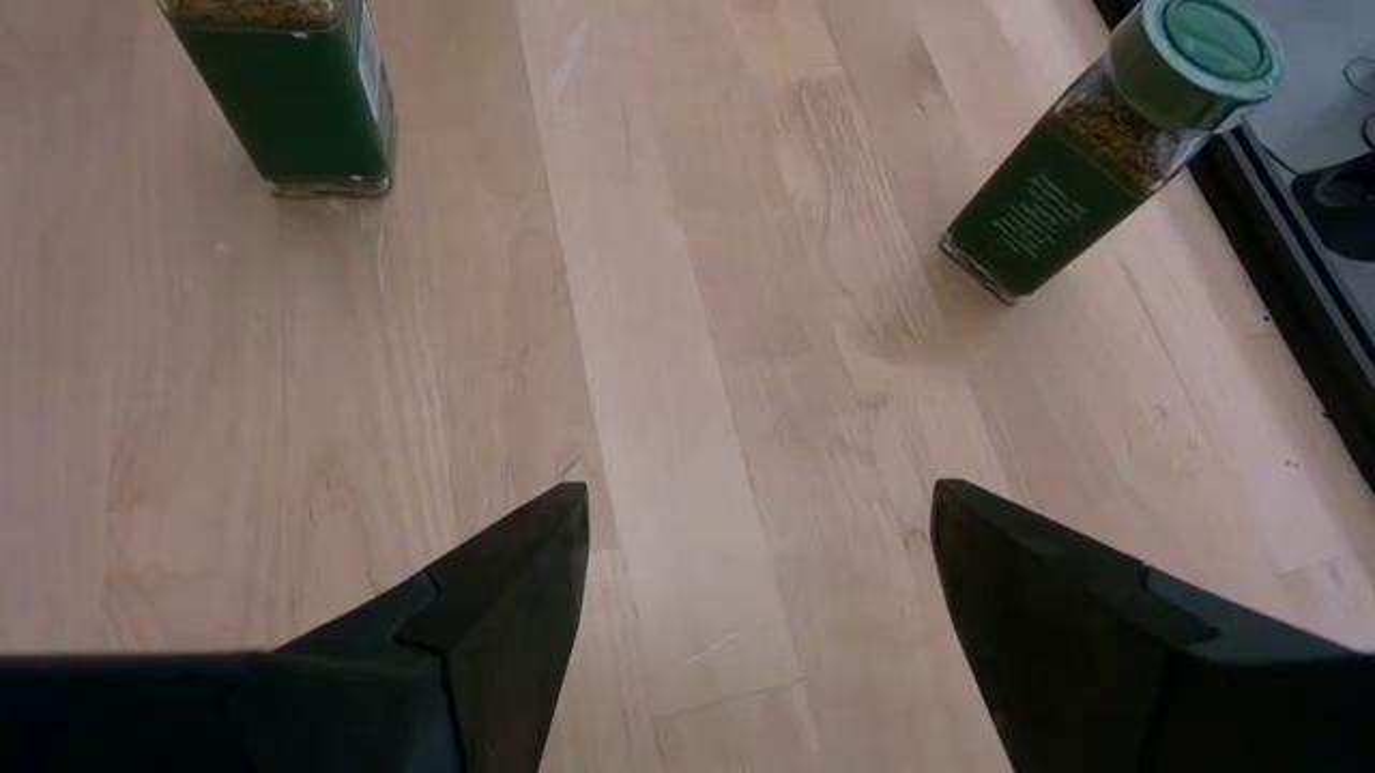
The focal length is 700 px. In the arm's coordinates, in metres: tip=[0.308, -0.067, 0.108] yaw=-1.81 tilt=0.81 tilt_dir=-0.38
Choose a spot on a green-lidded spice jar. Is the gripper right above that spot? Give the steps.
Green-lidded spice jar: pixel (1187, 71)
Spot straight below the gripper: (671, 609)
Gap right in the picture ≈ 0.125 m
Gap up in the picture ≈ 0.126 m
Picture right, in the arm's axes = (cos(yaw), sin(yaw)) = (cos(-1.81), sin(-1.81)) = (-0.237, -0.972)
Picture up, in the arm's axes = (-sin(yaw), cos(yaw)) = (0.972, -0.237)
Move = gap right × picture right + gap up × picture up = 0.125 × (-0.237, -0.972) + 0.126 × (0.972, -0.237) = (0.093, -0.151) m
New position = tip + move = (0.308, -0.067) + (0.093, -0.151) = (0.401, -0.218) m
Distance to move = √(0.093² + (-0.151)²) = 0.177 m
Lined up (within 0.02 m)? 0.177 ≥ 0.02, so no
